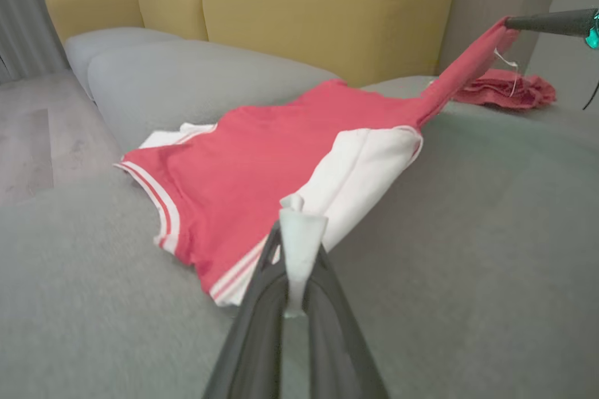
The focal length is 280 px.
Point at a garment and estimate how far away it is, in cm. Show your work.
Pixel: (510, 90)
Edges: (503, 107), (508, 70)
Span in the image = sqrt((508 - 503)^2 + (107 - 70)^2) = 37 px
Physical span ≈ 5.4 cm
Depth = focal length * physical span / span in the image = 280 * 5.4 / 37 = 40.9 cm
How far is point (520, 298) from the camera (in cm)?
18.6
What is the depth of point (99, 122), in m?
1.47
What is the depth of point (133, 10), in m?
2.09
